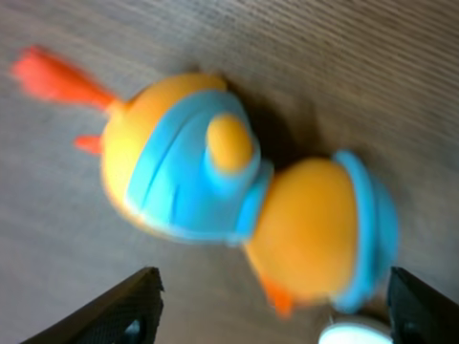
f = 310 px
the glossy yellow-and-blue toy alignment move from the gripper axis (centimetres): 2 to the left / 3 up
